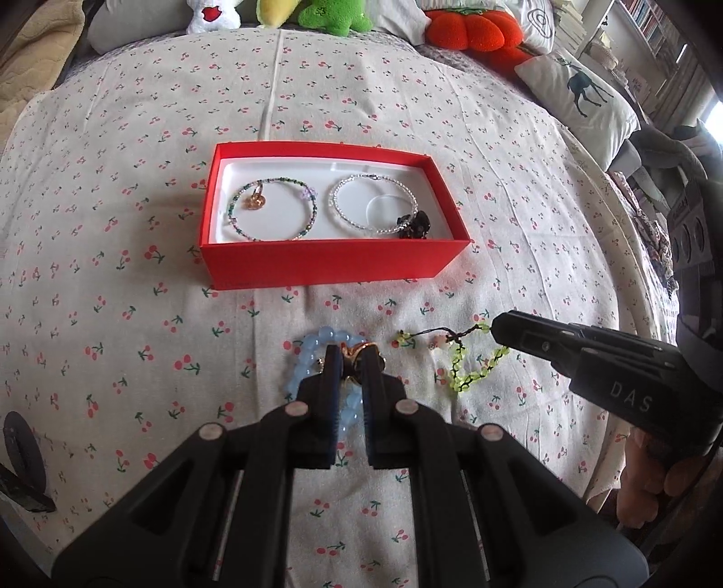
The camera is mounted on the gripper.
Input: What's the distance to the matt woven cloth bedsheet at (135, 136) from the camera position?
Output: about 20.9 cm
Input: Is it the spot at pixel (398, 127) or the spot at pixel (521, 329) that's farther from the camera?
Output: the spot at pixel (398, 127)
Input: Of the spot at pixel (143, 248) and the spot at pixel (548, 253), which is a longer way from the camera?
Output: the spot at pixel (548, 253)
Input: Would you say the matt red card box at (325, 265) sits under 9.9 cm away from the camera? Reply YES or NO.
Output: NO
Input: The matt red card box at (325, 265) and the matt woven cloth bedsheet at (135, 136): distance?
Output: about 27.4 cm
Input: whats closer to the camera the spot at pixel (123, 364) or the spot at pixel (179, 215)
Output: the spot at pixel (123, 364)
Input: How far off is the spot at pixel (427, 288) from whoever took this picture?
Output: about 22.1 cm
